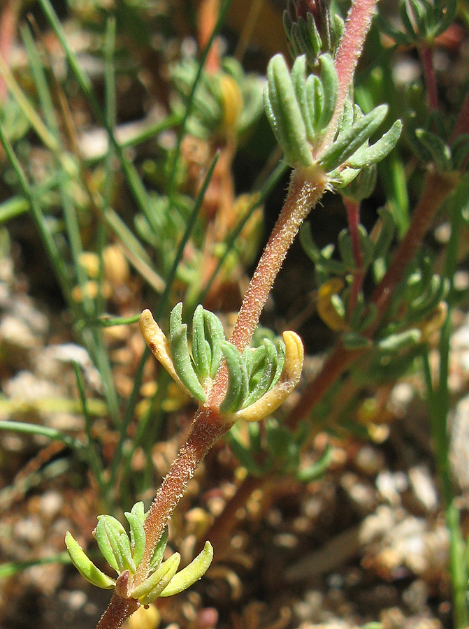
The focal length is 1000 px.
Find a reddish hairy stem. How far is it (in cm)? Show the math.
Location: (380, 294)
Edge pixels: (296, 424), (451, 175)
Span in pixels = √((451 - 296)² + (424 - 175)²) = 293 px
Real span ≈ 2.9 cm
Distance from the camera = focal length · real span / span in pixels = 1000 · 2.9 / 293 = 9.9 cm
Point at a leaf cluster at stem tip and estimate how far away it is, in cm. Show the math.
Location: (243, 368)
Edge pixels: (141, 330), (293, 388)
Span in pixels = √((293 - 141)² + (388 - 330)²) = 163 px
Real span ≈ 1.3 cm
Distance from the camera = focal length · real span / span in pixels = 1000 · 1.3 / 163 = 8.0 cm
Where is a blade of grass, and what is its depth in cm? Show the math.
Location: (157, 316)
Edge pixels: (110, 483), (216, 156)
Span in pixels = √((216 - 110)² + (483 - 156)²) = 344 px
Real span ≈ 3.3 cm
Distance from the camera = focal length · real span / span in pixels = 1000 · 3.3 / 344 = 9.6 cm
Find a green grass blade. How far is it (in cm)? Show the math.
Location: (90, 441)
Edge pixels: (75, 361), (103, 498)
Span in pixels = √((103 - 75)² + (498 - 361)²) = 140 px
Real span ≈ 1.4 cm
Distance from the camera = focal length · real span / span in pixels = 1000 · 1.4 / 140 = 10.0 cm
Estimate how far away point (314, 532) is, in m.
0.121
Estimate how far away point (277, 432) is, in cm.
9.8
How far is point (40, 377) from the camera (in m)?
0.131
